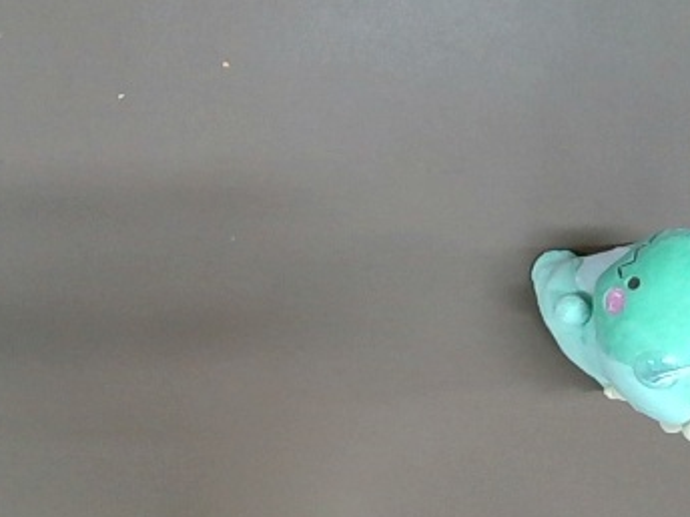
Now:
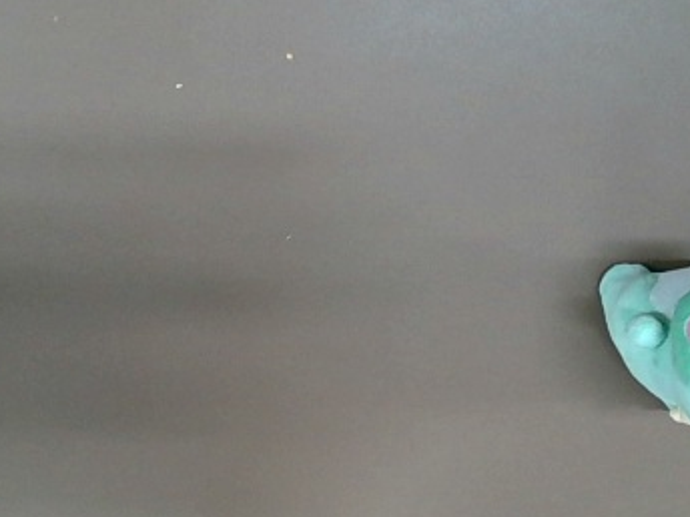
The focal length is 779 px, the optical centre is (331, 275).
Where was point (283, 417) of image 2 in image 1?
[236, 414]
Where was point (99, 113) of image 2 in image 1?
[44, 125]
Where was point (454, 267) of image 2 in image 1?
[393, 260]
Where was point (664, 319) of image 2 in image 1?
[588, 297]
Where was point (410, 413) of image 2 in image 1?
[358, 405]
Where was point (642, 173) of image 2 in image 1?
[565, 164]
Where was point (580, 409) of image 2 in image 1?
[521, 393]
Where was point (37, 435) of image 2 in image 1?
out of view
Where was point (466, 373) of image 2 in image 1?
[410, 363]
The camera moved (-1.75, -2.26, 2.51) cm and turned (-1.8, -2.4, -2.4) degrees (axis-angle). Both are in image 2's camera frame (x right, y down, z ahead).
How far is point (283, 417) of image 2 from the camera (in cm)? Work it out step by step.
In image 1: (236, 414)
Lens distortion: small
Corrected for the turn = (236, 414) rotated by (1.8, 2.4, 2.4) degrees = (264, 385)
Parallax in y = 385 − 417 = -32 px
Pixels from centre = 385 − 275 = 110 px
Depth = (focal length × move down − pixels from centre × move ahead) / parallax = (779 × (-2.26) − 110 × 2.51) / (-32) = (-1760.54 − 276.1) / (-32) = -2036.64 / (-32) = 63.6 cm
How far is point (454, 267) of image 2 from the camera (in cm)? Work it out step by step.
In image 1: (393, 260)
Lens distortion: small
Corrected for the turn = (393, 260) rotated by (1.8, 2.4, 2.4) degrees = (427, 239)
Parallax in y = 239 − 267 = -28 px
Pixels from centre = 239 − 275 = -36 px
Depth = (focal length × move down − pixels from centre × move ahead) / parallax = (779 × (-2.26) − (-36) × 2.51) / (-28) = (-1760.54 − (-90.36)) / (-28) = -1670.18 / (-28) = 59.6 cm
